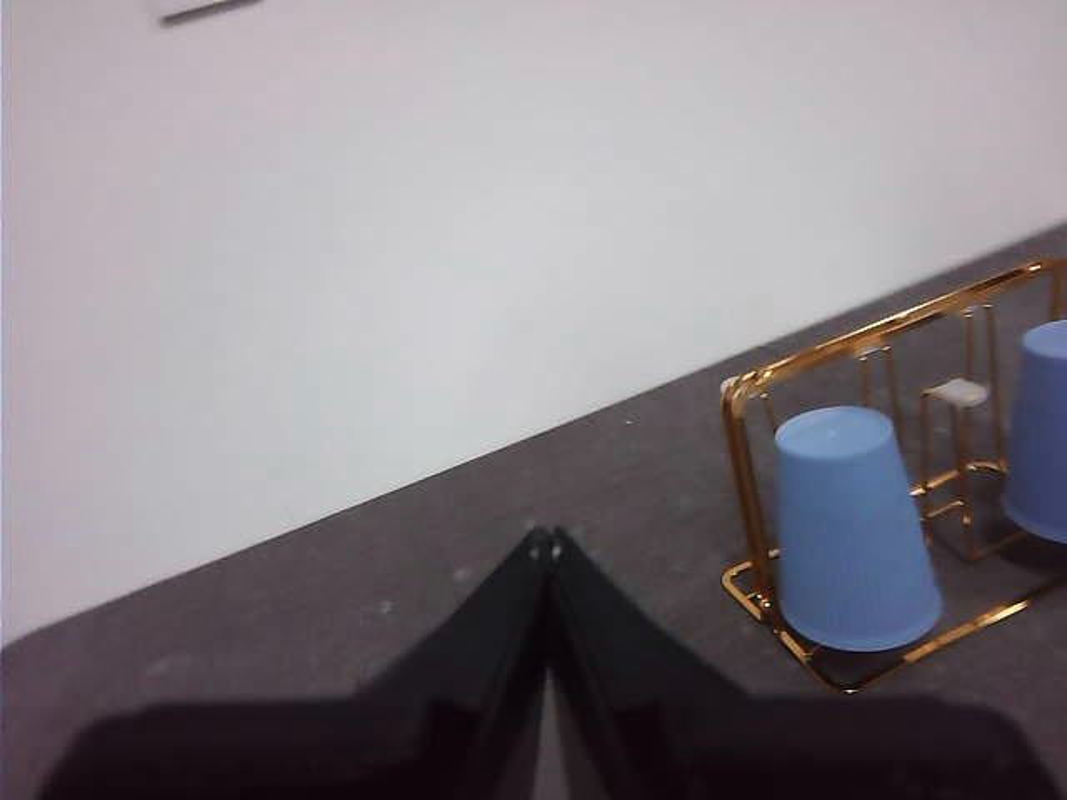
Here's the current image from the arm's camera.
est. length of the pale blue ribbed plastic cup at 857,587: 125 mm
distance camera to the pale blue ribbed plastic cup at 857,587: 376 mm
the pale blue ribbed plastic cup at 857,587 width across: 68 mm
